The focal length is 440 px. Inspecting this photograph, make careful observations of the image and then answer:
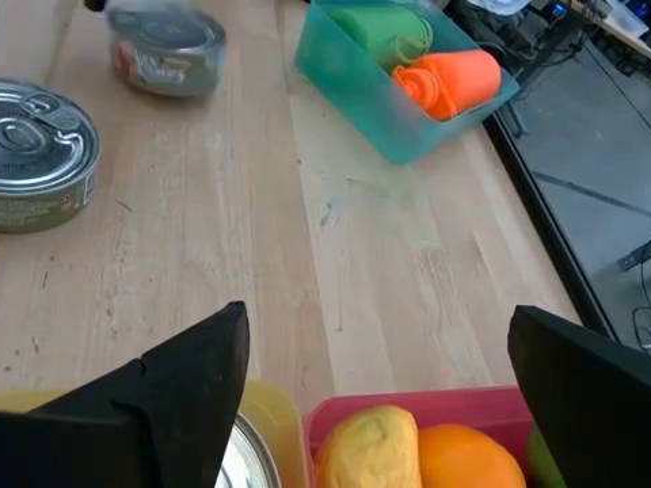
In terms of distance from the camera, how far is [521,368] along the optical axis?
9.6 centimetres

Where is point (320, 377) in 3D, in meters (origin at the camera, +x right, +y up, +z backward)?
(-0.003, -0.083, -0.271)

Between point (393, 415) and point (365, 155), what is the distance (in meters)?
0.28

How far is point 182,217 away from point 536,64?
2.92 metres

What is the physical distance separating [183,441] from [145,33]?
32.1 cm

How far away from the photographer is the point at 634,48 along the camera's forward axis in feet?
8.02

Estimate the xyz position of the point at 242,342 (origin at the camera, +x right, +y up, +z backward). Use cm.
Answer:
(-1.9, -2.2, -9.8)

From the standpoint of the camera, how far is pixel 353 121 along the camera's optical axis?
449 millimetres

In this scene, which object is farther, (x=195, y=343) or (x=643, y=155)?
(x=643, y=155)

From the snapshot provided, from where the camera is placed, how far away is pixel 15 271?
227 mm

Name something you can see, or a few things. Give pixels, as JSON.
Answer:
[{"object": "teal bin", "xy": [407, 82]}]

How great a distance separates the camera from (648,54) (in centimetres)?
244.5

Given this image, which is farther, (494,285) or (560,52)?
(560,52)

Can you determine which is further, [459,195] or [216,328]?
[459,195]

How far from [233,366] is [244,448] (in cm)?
7.3

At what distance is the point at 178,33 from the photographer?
1.059ft

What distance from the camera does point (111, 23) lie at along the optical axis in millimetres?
307

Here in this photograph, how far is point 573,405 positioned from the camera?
79 millimetres
